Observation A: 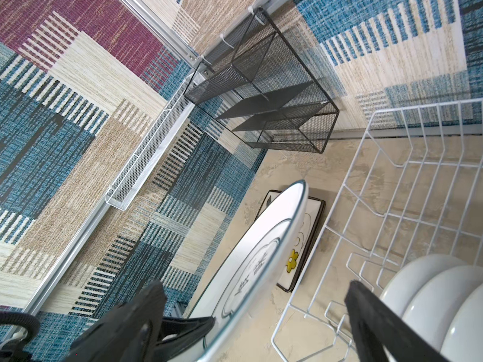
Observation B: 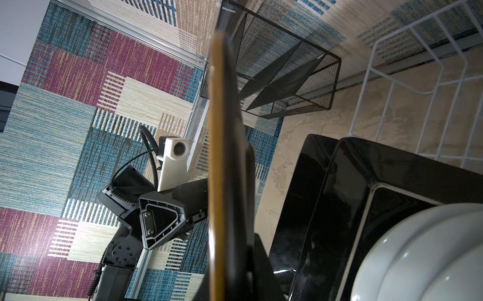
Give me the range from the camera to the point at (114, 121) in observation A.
About 64 centimeters
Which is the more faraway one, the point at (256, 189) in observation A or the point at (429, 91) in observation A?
The point at (256, 189) in observation A
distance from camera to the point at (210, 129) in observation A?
About 79 centimeters
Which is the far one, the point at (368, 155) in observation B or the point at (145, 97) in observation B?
The point at (145, 97) in observation B
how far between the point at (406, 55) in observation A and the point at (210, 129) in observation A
About 61 centimeters
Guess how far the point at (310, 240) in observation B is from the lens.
About 18 centimeters
